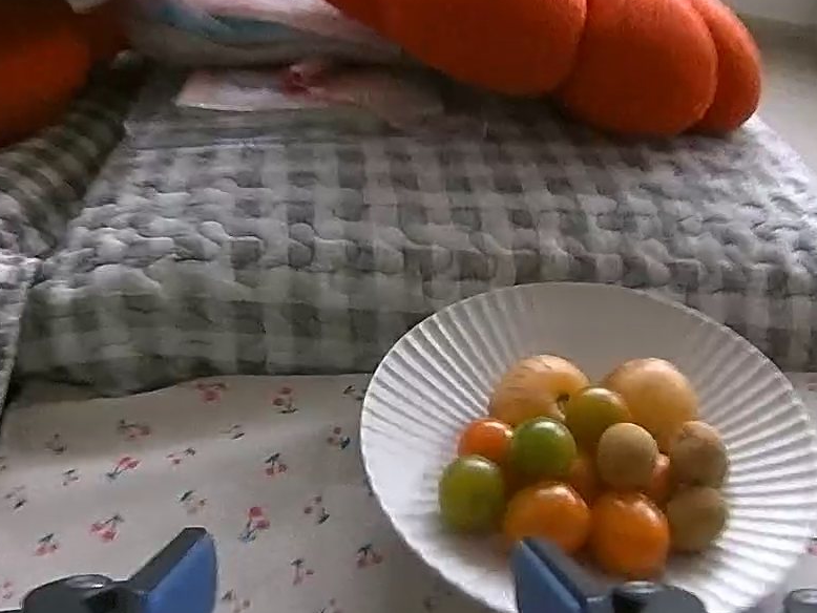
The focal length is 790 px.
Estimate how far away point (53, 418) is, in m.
0.404
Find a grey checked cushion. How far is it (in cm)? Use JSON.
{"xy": [228, 245], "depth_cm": 41.4}
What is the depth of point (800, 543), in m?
0.279
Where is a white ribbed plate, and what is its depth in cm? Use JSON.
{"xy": [432, 382], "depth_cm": 37.4}
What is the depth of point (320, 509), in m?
0.362
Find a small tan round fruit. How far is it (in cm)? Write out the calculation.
Position in the image: (625, 458)
Edge pixels: (626, 423), (626, 490)
Size in pixels = 490 − 423 = 67 px
Physical size ≈ 2.7 cm
Distance = focal length × physical size ÷ size in pixels = 790 × 2.7 ÷ 67 = 31.8 cm
